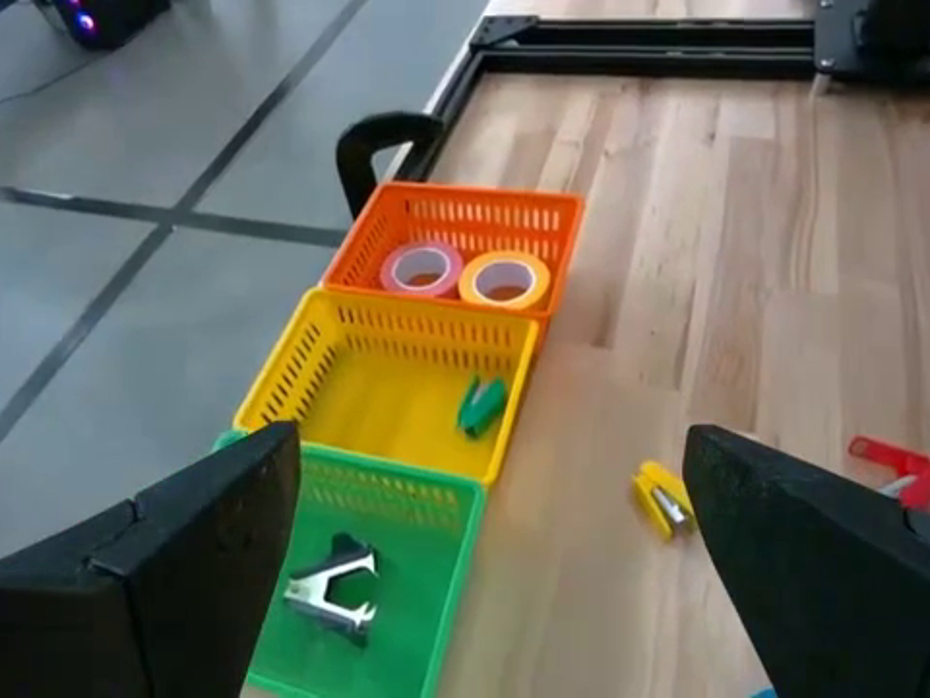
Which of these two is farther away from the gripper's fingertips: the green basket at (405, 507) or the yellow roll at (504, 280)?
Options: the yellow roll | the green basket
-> the yellow roll
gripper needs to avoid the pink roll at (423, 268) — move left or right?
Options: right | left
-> right
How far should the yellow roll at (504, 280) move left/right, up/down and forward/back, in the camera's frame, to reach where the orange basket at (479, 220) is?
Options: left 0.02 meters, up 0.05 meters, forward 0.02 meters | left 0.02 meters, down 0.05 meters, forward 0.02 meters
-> left 0.02 meters, up 0.05 meters, forward 0.02 meters
